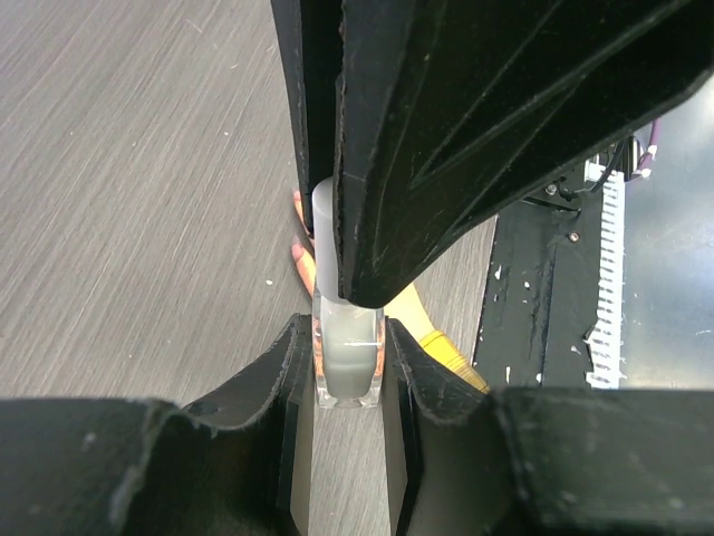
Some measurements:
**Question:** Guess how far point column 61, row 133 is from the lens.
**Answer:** 43.3 cm.

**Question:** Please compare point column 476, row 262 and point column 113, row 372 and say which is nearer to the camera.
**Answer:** Point column 113, row 372.

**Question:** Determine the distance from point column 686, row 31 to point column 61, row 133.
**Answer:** 51.4 cm.

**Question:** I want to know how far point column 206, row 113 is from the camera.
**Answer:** 45.7 cm.

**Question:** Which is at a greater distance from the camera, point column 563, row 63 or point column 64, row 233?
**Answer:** Point column 64, row 233.

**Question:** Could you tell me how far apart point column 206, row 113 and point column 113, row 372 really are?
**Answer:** 27.2 cm.

